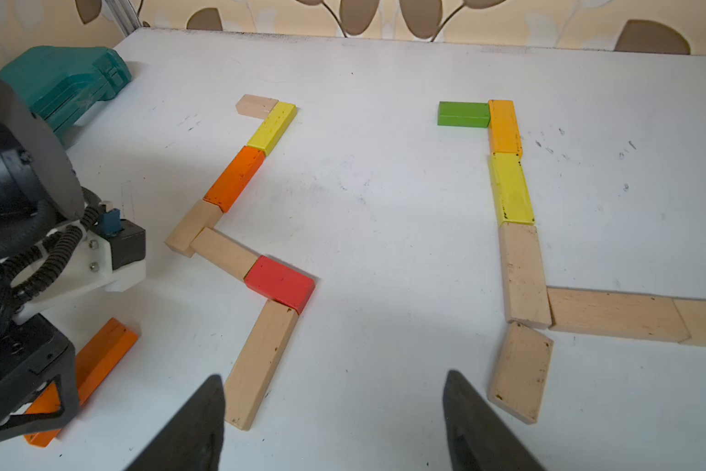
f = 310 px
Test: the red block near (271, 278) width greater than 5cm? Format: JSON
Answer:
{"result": false}
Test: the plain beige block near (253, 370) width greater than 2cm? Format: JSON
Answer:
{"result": true}
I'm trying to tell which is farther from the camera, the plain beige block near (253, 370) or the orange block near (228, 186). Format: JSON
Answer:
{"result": "orange block"}
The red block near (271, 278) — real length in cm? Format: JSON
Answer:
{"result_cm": 6.4}
